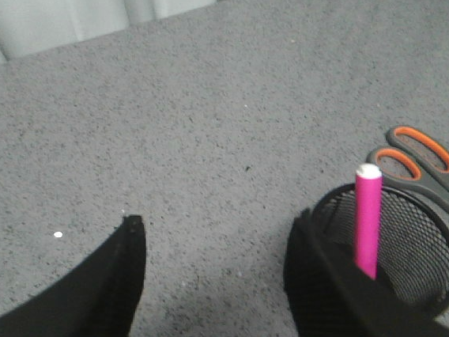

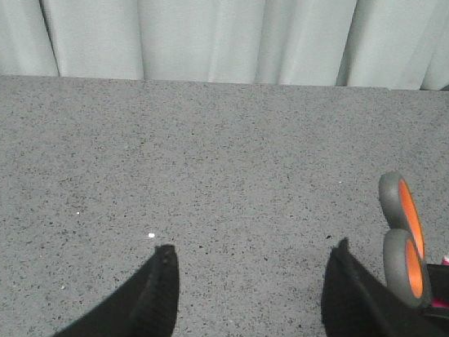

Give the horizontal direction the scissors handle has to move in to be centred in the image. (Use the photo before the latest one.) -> left
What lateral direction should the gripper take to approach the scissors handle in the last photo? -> right
